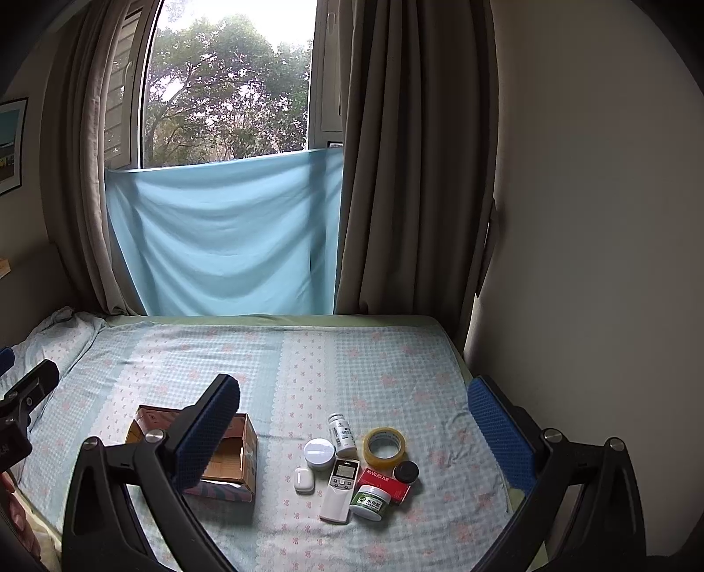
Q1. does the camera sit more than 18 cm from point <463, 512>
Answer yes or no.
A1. Yes.

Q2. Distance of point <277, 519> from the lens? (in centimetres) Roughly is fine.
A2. 36 cm.

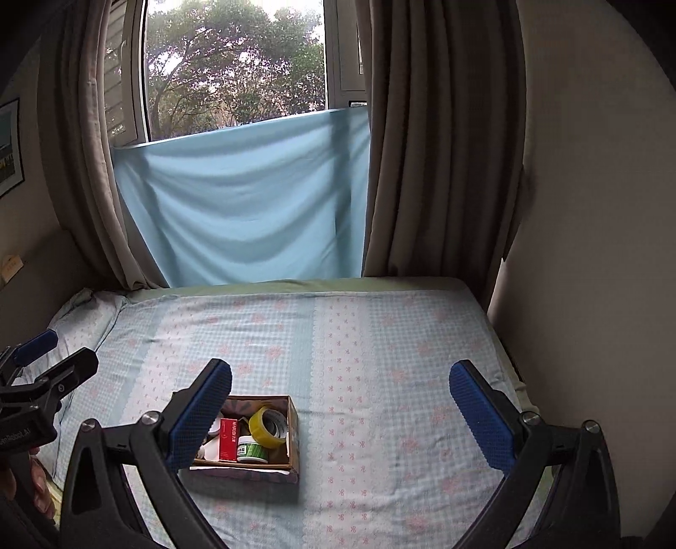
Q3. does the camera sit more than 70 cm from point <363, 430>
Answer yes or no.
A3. No.

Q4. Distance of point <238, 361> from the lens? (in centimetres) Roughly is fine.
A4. 68 cm.

